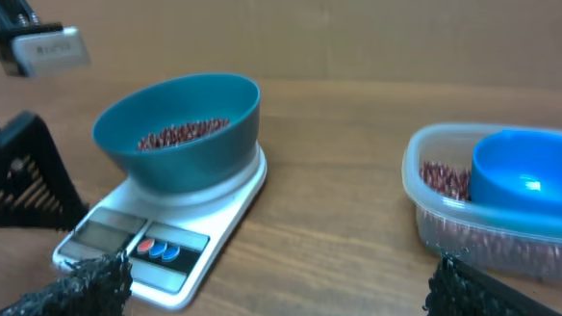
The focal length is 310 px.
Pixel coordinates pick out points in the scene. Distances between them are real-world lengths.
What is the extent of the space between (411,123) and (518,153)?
17.9cm

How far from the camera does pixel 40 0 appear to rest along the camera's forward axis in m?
0.748

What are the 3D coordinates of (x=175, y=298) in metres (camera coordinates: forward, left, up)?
(0.239, 0.080, -0.107)

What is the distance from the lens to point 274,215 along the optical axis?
1.049ft

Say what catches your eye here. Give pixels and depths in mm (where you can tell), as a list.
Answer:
- bowl (187, 143)
- tub (441, 216): 213 mm

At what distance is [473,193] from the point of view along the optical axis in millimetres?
249

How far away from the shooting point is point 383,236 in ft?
0.926

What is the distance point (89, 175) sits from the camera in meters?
0.417

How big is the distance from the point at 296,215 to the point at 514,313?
0.257m

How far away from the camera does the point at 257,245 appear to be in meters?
0.290

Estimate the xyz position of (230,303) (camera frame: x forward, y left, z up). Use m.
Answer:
(0.246, 0.040, -0.115)

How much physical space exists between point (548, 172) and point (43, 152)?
1.197 ft

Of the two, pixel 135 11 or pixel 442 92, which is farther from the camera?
pixel 135 11

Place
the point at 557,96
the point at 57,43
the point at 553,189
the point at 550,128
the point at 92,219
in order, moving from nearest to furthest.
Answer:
the point at 57,43
the point at 553,189
the point at 92,219
the point at 550,128
the point at 557,96

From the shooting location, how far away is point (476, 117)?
1.414ft

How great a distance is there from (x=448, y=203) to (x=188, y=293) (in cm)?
20.1

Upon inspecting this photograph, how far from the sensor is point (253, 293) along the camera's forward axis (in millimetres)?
251

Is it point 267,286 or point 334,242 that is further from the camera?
point 334,242
